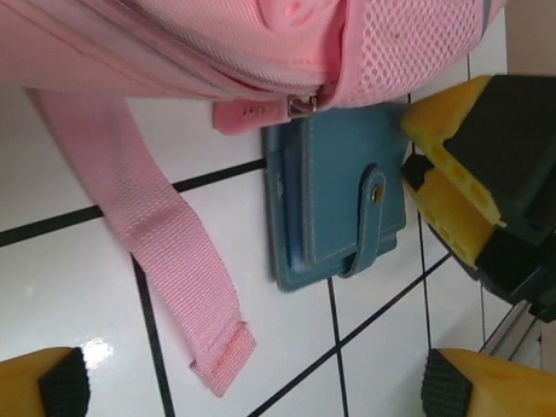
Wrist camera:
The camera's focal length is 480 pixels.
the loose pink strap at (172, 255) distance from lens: 15.7 cm
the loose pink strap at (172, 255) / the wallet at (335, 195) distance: 8.0 cm
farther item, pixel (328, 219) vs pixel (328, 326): pixel (328, 326)
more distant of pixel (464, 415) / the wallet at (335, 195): the wallet at (335, 195)
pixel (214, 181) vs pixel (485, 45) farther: pixel (485, 45)
